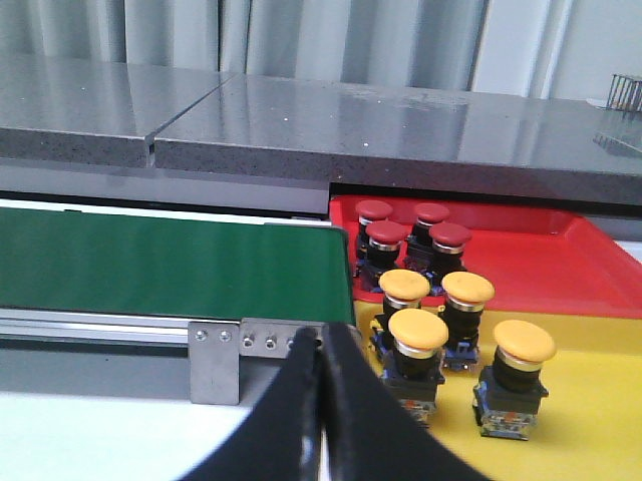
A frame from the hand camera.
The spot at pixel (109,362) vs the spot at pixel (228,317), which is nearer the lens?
the spot at pixel (228,317)
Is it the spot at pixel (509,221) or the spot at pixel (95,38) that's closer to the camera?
the spot at pixel (509,221)
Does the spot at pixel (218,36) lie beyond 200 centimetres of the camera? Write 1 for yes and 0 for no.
0
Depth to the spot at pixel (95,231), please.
approx. 42.2 centimetres
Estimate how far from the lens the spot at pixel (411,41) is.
approx. 116.6 centimetres
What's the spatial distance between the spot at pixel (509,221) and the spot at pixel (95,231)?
approx. 48.9 centimetres
